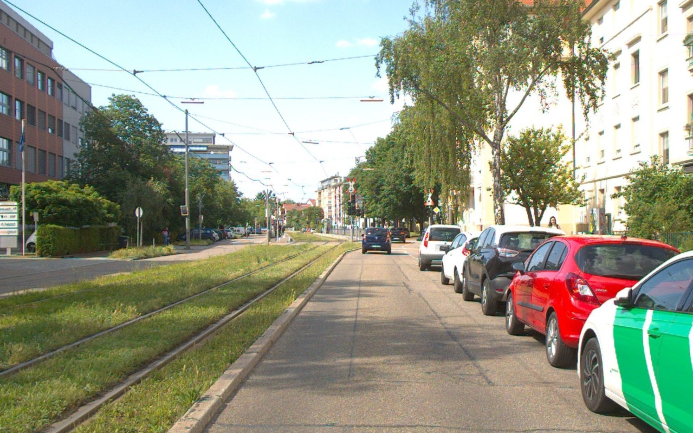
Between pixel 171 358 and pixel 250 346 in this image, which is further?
pixel 250 346

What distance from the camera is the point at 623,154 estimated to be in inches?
1561

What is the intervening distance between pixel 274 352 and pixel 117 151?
64.0m

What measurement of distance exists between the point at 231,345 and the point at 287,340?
2.70ft

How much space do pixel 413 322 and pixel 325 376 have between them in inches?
180

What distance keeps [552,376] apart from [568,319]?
2.34ft

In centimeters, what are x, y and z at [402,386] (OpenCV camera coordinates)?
(53, 155, 709)

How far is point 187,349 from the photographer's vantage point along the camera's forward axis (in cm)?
939

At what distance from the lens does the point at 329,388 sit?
23.0 feet

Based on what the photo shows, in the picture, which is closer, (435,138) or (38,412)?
(38,412)

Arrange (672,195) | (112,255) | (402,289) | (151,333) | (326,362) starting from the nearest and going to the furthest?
(326,362)
(151,333)
(402,289)
(672,195)
(112,255)

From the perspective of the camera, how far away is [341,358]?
863cm

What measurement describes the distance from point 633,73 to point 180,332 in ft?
111

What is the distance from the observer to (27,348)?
352 inches

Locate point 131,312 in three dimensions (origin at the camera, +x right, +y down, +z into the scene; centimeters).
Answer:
(-373, 158, 1317)

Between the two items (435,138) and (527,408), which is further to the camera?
(435,138)

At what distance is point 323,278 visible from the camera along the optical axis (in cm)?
2110

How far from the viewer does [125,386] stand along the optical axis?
7187mm

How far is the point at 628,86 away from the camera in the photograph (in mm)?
38843

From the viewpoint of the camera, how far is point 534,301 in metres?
9.70

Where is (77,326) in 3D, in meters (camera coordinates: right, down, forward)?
(-3.84, 1.50, 10.89)

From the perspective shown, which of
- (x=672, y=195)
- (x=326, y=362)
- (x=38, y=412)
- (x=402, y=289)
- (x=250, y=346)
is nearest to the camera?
(x=38, y=412)

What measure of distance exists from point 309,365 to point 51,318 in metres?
5.61
